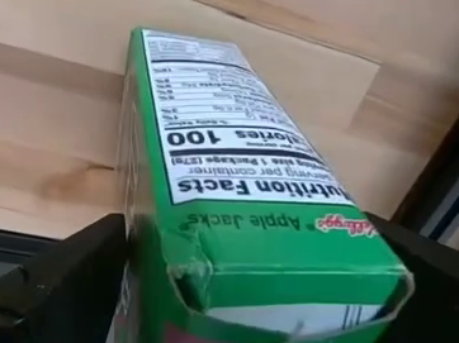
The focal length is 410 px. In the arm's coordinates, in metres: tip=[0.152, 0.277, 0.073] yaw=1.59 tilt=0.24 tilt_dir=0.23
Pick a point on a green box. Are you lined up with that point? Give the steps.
Green box: pixel (266, 284)
Spot straight below the gripper: (216, 89)
Offset right in the picture: about -0.003 m
Offset up in the picture: about 0.026 m (measured in the arm's xy plane; from this camera angle, the point appears below the landing spot)
Picture right, in the arm's axes = (cos(yaw), sin(yaw)) = (cos(1.59), sin(1.59)) = (-0.019, 1.000)
Picture up, in the arm's axes = (-sin(yaw), cos(yaw)) = (-1.000, -0.019)
Move = offset right * picture right + offset up * picture up = -0.003 * (-0.019, 1.000) + 0.026 * (-1.000, -0.019) = (-0.026, -0.003) m
New position = tip + move = (0.152, 0.277) + (-0.026, -0.003) = (0.126, 0.274) m
Length of the move = sqrt((-0.026)^2 + (-0.003)^2) = 0.026 m
Lined up (within 0.02 m)? 0.026 >= 0.02, so no
